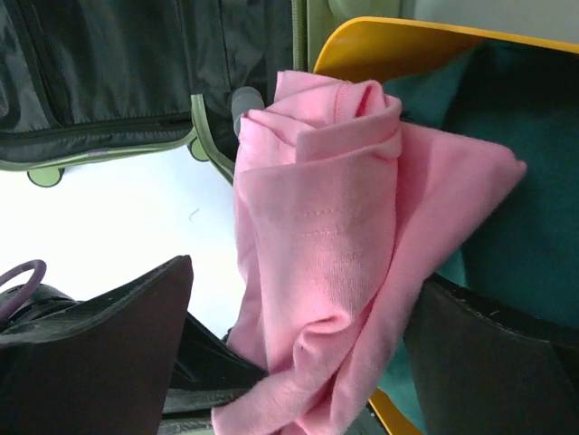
> So how far is the surface at (35,60) from the surface at (95,310)?
~62.6 centimetres
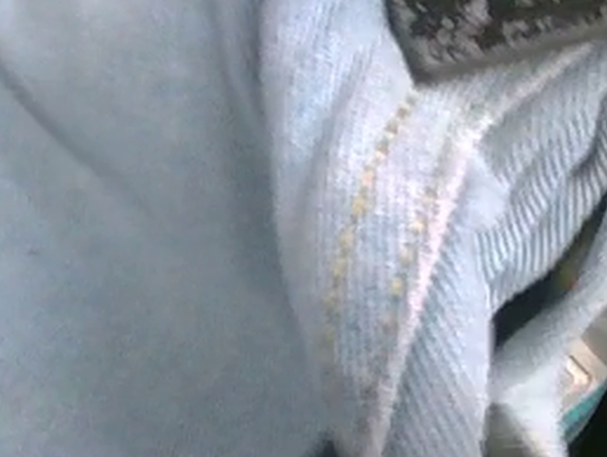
> So how far is the surface at (45,88) from the surface at (469,27)?
~10.0 centimetres
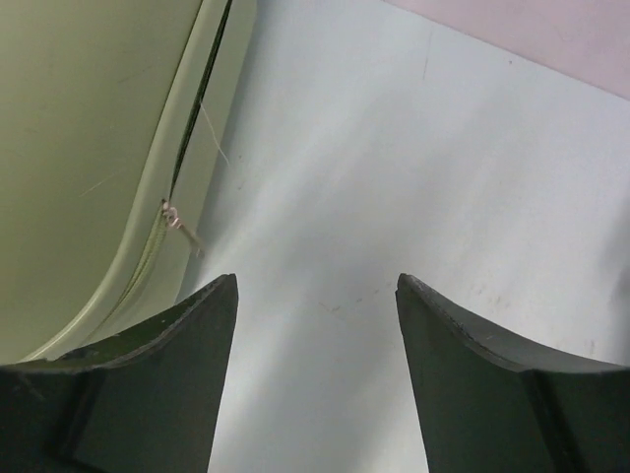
> So how far is the surface at (375,244) from the surface at (364,54)?
~20.2 centimetres
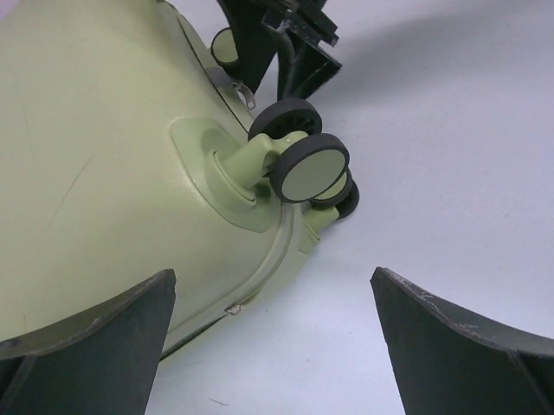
> So how far is the surface at (283,208) from the surface at (229,174)?
~6.0 centimetres
